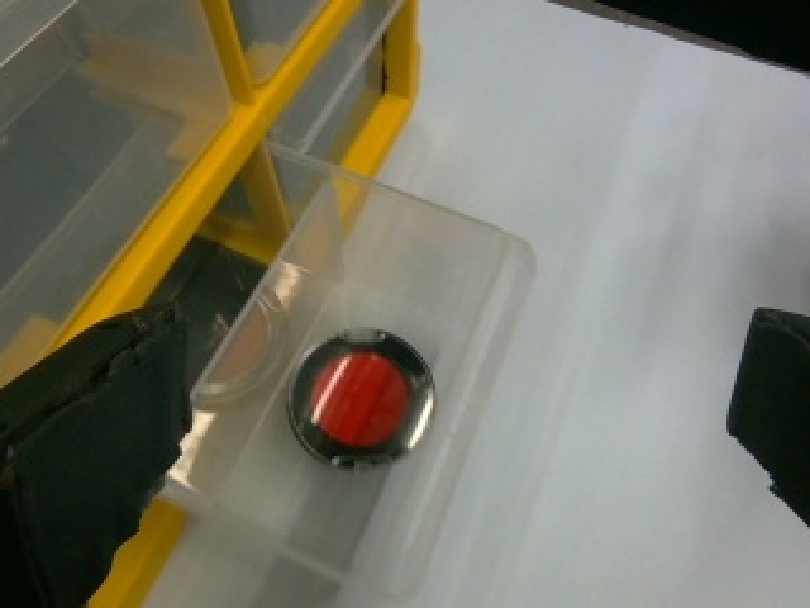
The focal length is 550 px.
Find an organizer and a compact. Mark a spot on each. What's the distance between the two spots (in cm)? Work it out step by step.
Organizer: pixel (342, 525), depth ≈ 23.9 cm
Compact: pixel (360, 393), depth ≈ 23.2 cm
Difference in the image plane ≈ 5.9 cm
Depth difference = 23.9 - 23.2 = 0.7 cm
Distance = sqrt(difference in the image plane^2 + depth difference^2) = sqrt(5.9^2 + 0.7^2) = 5.9 cm
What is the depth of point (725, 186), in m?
0.328
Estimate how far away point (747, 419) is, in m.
0.078
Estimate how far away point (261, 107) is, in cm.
18.9
